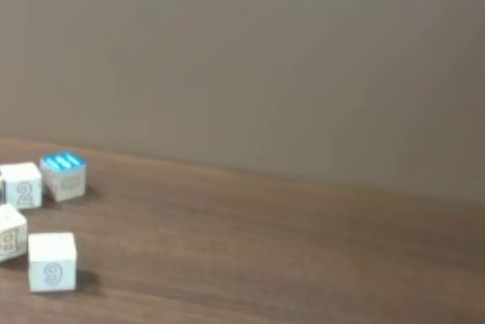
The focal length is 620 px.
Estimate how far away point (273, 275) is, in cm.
46.3
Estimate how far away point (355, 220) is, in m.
0.56
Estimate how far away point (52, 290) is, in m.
0.42
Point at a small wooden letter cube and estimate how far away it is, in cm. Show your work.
Position in the image: (52, 245)
Opposite edges: (53, 234), (53, 290)
Size in pixels = 290 - 234 = 56 px
Actual size ≈ 3.8 cm
Distance from the camera = focal length * actual size / size in pixels = 620 * 3.8 / 56 = 42.1 cm
